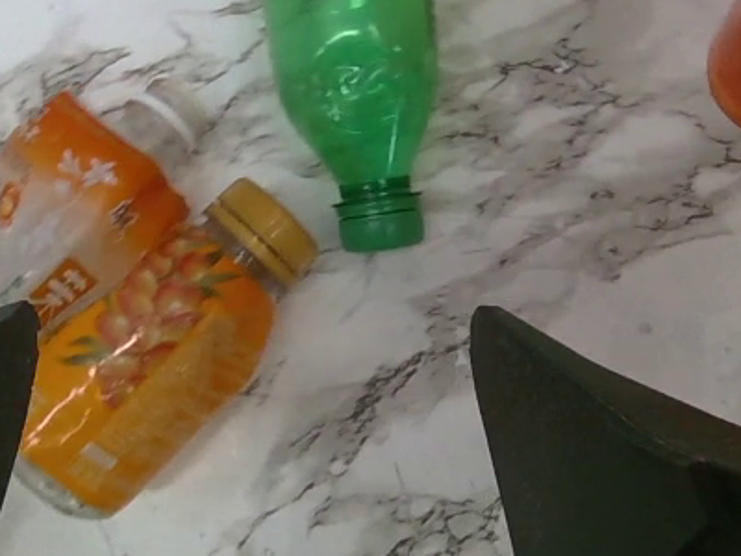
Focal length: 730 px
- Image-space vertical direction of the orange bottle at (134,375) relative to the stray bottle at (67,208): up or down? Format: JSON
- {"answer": "down"}
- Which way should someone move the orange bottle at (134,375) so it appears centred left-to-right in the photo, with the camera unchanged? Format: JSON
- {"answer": "right"}
